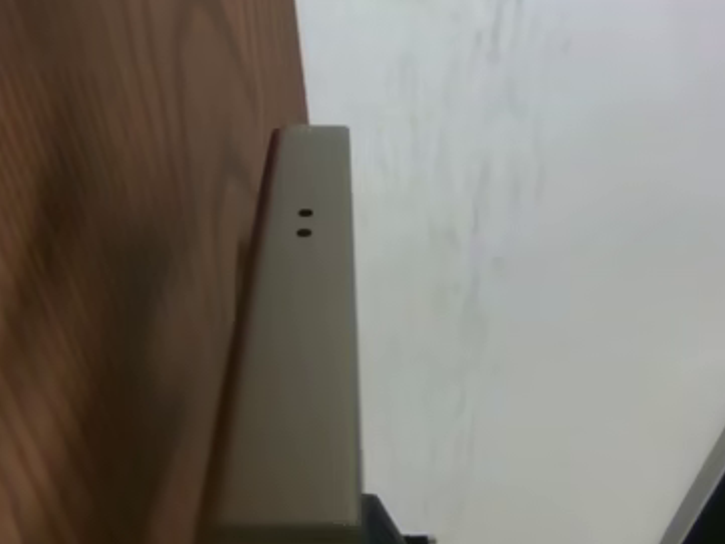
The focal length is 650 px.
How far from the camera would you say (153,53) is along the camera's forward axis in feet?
1.134

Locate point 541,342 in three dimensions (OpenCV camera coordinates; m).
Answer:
(0.147, 0.059, 0.550)

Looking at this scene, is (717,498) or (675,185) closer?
(675,185)

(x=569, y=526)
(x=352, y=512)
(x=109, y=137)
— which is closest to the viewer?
(x=352, y=512)

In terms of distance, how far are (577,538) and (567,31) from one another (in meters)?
0.549

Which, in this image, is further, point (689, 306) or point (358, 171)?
point (358, 171)

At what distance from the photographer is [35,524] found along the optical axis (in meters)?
0.358

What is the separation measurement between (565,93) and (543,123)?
24 millimetres

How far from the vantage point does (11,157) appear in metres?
0.285

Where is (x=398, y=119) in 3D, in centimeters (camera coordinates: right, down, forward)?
(2.5, -10.9, 47.3)

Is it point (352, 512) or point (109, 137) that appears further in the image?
point (109, 137)

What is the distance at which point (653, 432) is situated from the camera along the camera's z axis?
0.562 meters

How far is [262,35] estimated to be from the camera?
42.7cm

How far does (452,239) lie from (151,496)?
299 mm

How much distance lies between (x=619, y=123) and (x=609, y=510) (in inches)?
16.56

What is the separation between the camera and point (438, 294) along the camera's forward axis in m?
0.566

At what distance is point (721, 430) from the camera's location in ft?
1.745

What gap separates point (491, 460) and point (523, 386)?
134 millimetres

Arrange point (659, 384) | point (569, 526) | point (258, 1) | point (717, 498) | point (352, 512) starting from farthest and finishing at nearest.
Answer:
point (569, 526)
point (717, 498)
point (659, 384)
point (258, 1)
point (352, 512)

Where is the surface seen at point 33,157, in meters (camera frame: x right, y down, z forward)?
(-0.153, -0.053, 0.295)

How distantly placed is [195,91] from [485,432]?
444mm

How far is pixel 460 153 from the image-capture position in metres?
0.469

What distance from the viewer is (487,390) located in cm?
61.8
